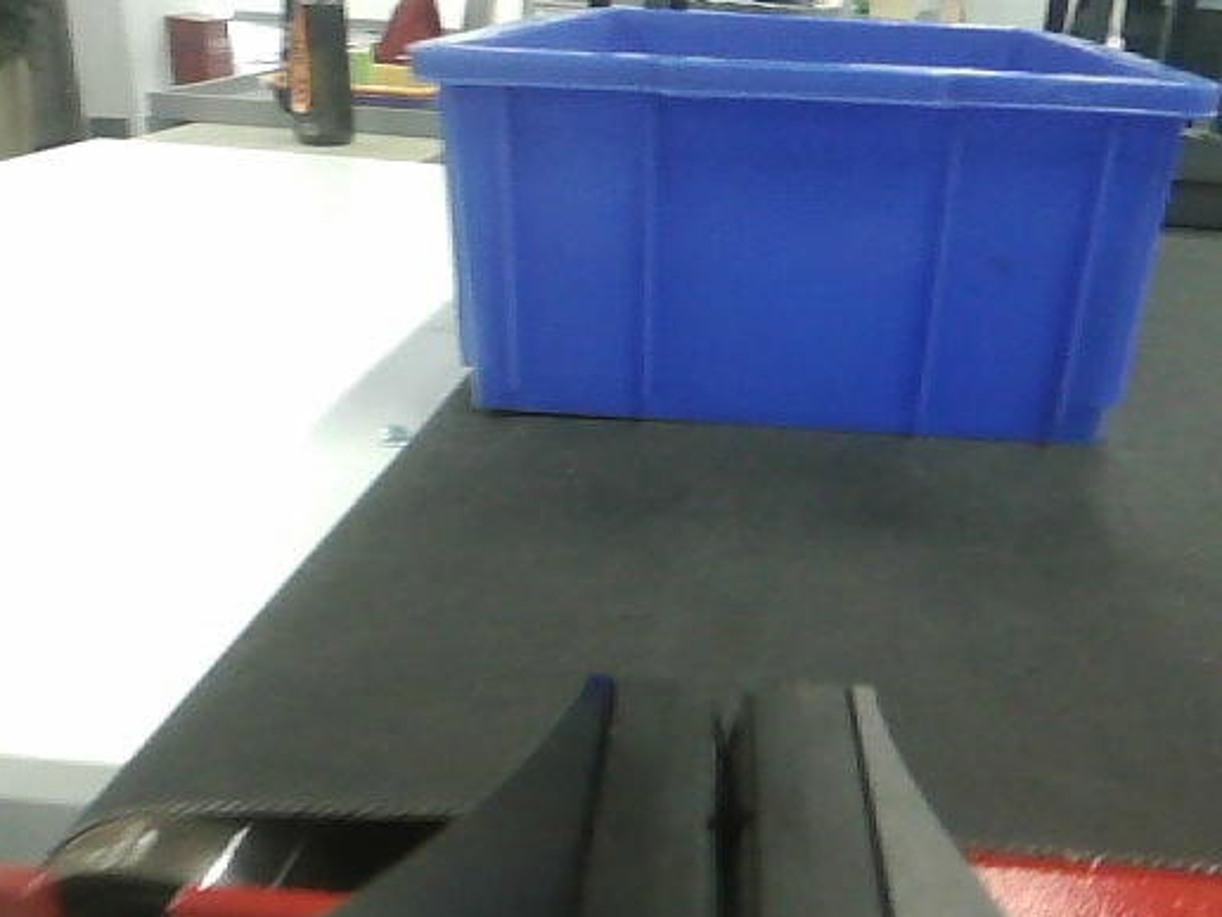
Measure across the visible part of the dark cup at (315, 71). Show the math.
Actual size ≈ 6.3 cm
Endpoints: (285, 71), (349, 71)
Apparent size = 349 − 285 = 64 px
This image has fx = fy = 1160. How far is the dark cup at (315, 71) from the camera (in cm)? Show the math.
Depth = focal length × actual size / apparent size = 1160 × 6.3 / 64 = 114.2 cm
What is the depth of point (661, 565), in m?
0.443
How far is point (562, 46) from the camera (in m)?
0.681
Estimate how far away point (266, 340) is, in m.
0.742
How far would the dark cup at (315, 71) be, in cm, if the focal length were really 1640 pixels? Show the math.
Depth = focal length × actual size / apparent size = 1640 × 6.3 / 64 = 161.4 cm
